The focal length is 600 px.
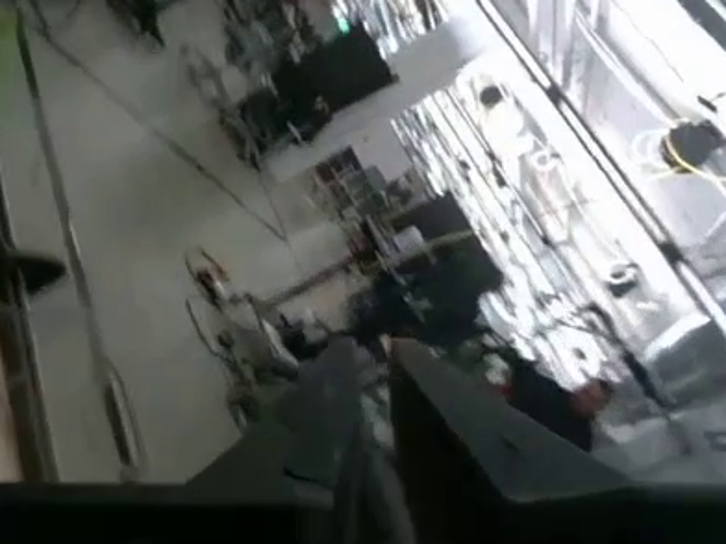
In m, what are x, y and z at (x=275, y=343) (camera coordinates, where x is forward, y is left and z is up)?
(3.474, 0.516, -0.411)

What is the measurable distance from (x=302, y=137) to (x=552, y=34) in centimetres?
186.1

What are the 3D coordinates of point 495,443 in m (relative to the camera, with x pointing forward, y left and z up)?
(0.069, -0.014, -0.019)

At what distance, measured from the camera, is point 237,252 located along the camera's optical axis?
4.080 m

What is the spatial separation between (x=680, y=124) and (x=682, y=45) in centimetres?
45.1

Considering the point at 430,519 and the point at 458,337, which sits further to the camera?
the point at 458,337

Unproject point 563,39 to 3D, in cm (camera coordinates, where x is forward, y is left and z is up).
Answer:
(392.1, -128.1, 149.6)

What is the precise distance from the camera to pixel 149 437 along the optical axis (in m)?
2.128

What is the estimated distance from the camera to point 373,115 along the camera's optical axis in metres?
4.445

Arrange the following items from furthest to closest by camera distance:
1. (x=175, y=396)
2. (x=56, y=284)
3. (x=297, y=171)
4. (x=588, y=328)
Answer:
(x=297, y=171), (x=588, y=328), (x=175, y=396), (x=56, y=284)

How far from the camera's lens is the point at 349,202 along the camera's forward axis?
4.480 metres

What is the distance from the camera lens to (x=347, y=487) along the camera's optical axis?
0.224ft

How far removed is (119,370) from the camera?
215.2 centimetres

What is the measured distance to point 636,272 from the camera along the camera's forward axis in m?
3.915

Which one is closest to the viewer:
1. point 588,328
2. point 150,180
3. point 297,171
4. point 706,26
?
point 706,26

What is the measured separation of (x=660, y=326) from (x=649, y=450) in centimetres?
74.0

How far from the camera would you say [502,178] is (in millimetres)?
4222

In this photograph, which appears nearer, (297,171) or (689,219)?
(689,219)

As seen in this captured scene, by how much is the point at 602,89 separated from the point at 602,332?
4.945 ft

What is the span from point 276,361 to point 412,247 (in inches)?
39.58

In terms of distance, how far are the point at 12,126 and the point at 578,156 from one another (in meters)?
3.308

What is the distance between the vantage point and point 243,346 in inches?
131.89

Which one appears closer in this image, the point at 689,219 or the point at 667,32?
the point at 667,32
